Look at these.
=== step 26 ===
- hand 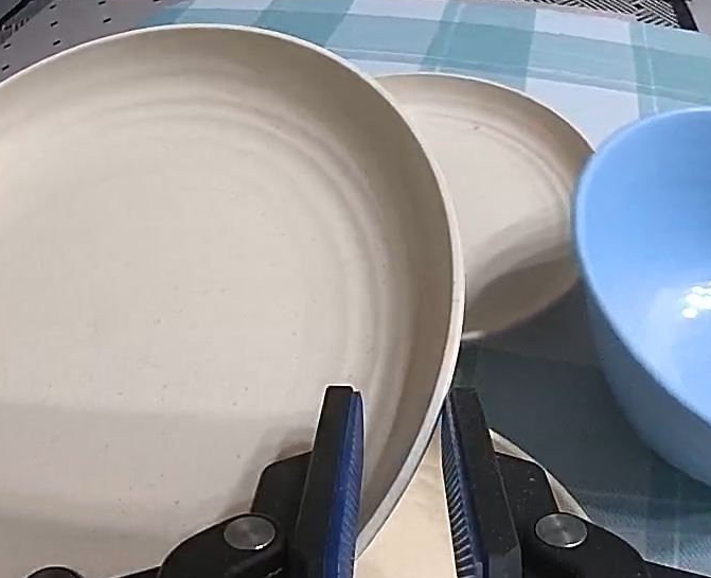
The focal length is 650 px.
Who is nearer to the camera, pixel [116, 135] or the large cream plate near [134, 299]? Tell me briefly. I'd say the large cream plate near [134, 299].
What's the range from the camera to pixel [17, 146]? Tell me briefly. About 7 in from the camera.
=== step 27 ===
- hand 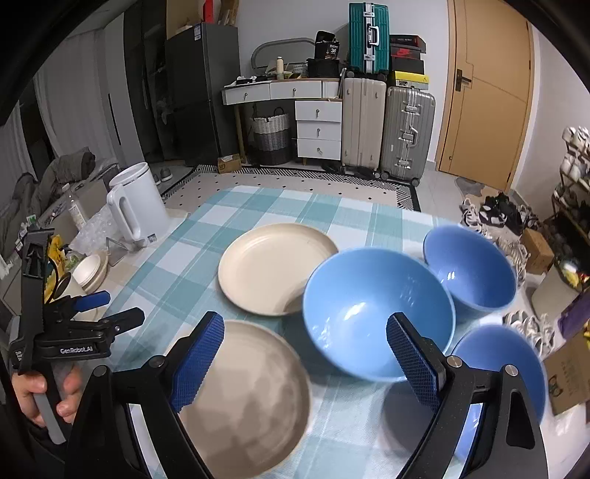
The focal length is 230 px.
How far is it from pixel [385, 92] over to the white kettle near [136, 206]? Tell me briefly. It's about 69 in.
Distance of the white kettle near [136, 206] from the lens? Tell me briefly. The depth is 21 in.
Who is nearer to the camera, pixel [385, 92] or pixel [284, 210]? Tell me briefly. Should be pixel [284, 210].
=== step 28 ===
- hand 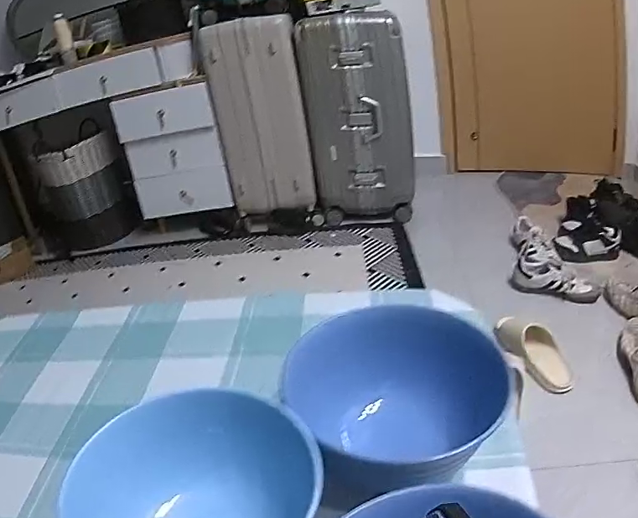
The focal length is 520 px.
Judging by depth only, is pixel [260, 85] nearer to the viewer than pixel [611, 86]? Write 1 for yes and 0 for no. 1
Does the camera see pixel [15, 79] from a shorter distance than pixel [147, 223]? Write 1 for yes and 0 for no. 1
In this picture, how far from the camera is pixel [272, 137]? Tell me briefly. 77 in or so.
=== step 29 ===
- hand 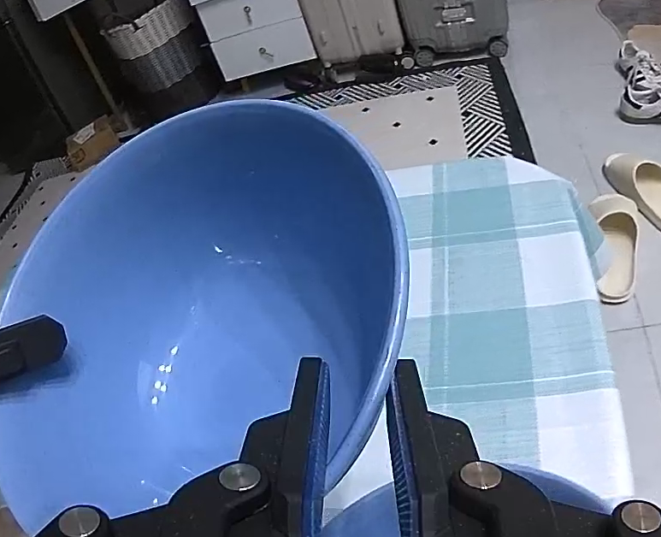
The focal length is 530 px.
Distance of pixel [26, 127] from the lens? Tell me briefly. Its depth is about 87 in.
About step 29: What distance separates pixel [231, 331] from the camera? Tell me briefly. 9 in or so.
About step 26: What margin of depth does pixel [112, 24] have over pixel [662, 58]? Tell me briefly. The gap is 52 in.
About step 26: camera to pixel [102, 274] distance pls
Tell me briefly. It's about 7 in away.
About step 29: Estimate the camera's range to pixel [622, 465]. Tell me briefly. About 12 in from the camera.
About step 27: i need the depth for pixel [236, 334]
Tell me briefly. About 12 in.
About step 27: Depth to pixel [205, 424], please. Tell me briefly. About 8 in from the camera.
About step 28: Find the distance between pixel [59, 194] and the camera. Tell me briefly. 81 in or so.
